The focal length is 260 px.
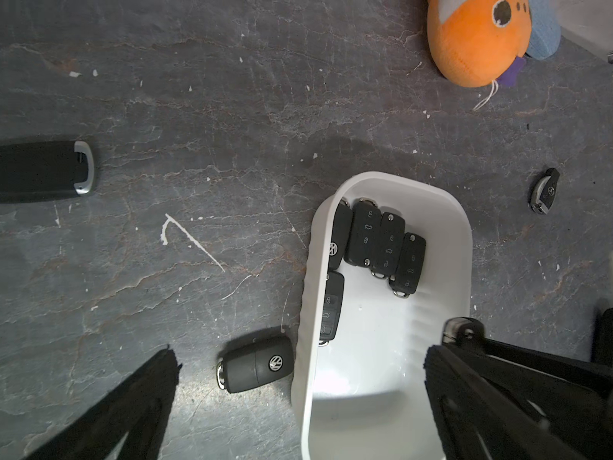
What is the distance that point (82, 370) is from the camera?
0.200m

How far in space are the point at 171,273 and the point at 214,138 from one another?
0.397ft

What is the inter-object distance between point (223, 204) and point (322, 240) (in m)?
0.100

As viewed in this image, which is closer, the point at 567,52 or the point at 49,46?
the point at 49,46

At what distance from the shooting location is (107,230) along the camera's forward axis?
0.207 meters

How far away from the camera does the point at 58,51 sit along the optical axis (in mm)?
197

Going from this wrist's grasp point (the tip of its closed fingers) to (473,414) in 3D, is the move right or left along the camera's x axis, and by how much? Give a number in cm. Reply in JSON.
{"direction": "right", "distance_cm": 4.9}

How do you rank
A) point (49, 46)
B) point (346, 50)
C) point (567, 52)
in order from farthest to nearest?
point (567, 52) → point (346, 50) → point (49, 46)

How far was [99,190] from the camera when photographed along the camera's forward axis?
0.206m

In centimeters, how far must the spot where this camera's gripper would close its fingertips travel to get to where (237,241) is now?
16.4

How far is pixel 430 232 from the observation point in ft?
0.981

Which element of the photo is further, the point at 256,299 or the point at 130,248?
the point at 256,299

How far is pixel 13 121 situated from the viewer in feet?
0.614

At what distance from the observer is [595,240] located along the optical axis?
465mm

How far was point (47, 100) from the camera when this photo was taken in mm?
194

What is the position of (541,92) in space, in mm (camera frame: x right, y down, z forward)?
(385, -211, 421)

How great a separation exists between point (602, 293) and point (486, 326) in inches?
11.64

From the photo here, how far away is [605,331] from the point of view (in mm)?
441

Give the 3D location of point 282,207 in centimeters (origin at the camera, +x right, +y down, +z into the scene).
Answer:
(-2.4, -2.2, 26.0)

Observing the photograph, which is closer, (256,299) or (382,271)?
(256,299)

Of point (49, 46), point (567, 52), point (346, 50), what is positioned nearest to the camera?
point (49, 46)

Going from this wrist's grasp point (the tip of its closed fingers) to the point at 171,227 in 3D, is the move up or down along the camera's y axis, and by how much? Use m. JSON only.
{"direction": "up", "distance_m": 0.049}

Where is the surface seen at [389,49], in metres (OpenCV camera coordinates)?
(0.102, -0.209, 0.311)

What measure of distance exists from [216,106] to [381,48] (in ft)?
0.698

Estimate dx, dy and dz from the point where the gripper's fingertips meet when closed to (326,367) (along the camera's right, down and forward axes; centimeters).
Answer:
(2.2, 8.4, 17.2)

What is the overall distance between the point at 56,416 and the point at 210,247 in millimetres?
160

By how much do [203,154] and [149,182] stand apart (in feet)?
0.168
